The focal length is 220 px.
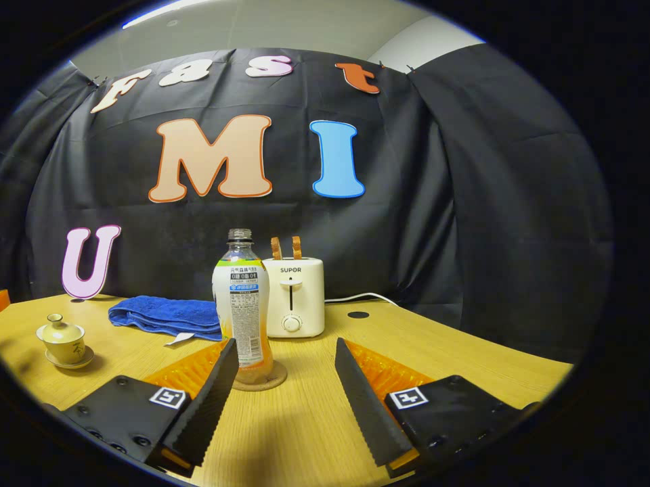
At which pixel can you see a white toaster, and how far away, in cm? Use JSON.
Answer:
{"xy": [294, 294], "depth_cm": 37.5}

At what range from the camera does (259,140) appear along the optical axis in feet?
1.83

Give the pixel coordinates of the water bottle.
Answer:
[242, 308]

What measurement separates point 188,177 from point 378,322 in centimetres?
66.5

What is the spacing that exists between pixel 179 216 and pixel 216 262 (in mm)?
194

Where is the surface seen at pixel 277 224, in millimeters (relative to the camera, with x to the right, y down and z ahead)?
(-136, -61, 611)

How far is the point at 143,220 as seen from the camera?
49.7cm

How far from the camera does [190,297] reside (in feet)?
1.85

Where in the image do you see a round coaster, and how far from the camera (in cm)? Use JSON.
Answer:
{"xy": [264, 379], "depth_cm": 21.2}

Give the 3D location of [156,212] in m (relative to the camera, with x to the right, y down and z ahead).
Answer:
(-0.500, -0.115, 0.505)

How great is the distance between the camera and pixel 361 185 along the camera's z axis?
65.6 cm

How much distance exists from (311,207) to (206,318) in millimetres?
446

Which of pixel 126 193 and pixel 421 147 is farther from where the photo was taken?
pixel 421 147

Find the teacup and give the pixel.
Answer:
[61, 338]

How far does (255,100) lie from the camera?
0.55 meters

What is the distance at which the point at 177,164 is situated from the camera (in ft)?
1.58

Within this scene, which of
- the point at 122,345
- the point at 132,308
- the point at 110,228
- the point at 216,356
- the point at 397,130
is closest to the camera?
the point at 216,356

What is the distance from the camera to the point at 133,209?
48.2cm

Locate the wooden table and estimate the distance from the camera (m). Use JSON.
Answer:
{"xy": [453, 352], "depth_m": 0.284}

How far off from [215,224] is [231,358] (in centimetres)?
53.7

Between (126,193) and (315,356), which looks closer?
(315,356)

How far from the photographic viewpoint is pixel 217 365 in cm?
8.8
